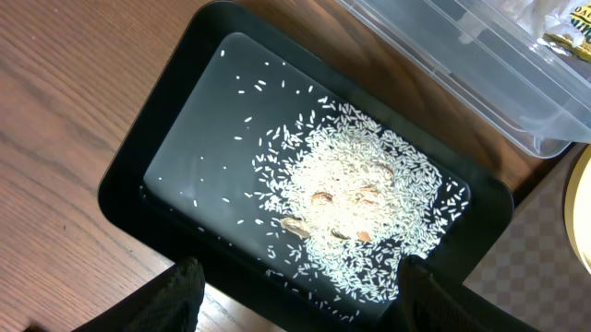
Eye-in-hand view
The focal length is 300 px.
**Relative to where the hand is now, is the black tray near (144, 207) left or right?**
Left.

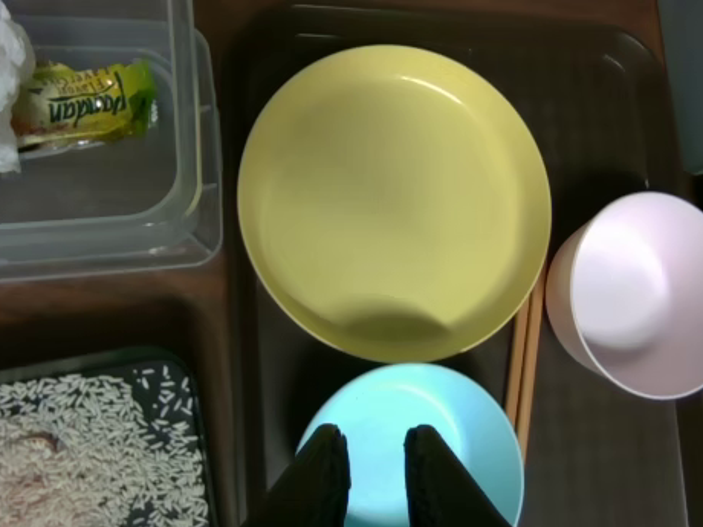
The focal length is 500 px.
**Relative to where the hand is now, is the rice left or right?**
Left.

